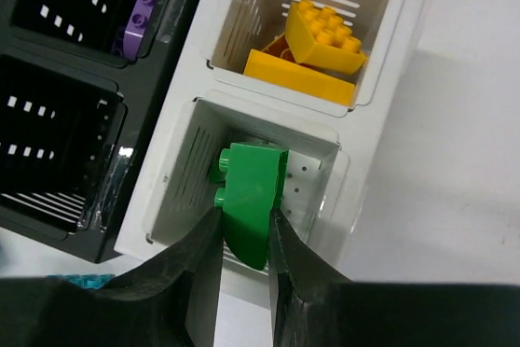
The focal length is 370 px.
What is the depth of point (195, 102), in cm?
18.2
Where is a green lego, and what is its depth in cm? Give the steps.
Pixel: (253, 193)
Edges: (215, 197), (274, 207)
Apparent size = sqrt((274 - 215)**2 + (207 - 197)**2) = 60 px
Actual size ~ 2.4 cm
Depth = focal length * actual size / apparent size = 370 * 2.4 / 60 = 14.8 cm
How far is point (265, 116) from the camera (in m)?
0.178
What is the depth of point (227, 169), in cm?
14.2
